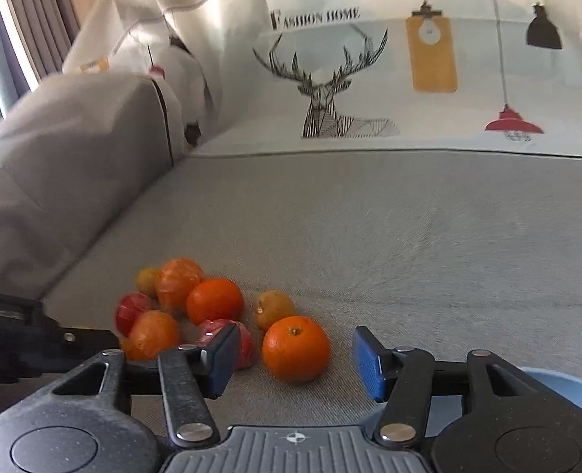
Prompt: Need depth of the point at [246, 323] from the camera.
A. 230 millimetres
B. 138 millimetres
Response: A

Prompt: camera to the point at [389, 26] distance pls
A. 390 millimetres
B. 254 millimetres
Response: A

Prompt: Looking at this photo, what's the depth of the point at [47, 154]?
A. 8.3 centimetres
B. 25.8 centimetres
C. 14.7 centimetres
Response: B

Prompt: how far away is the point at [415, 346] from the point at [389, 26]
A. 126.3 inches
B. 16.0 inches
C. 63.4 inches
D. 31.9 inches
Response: B

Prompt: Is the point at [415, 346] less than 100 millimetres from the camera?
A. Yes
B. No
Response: B

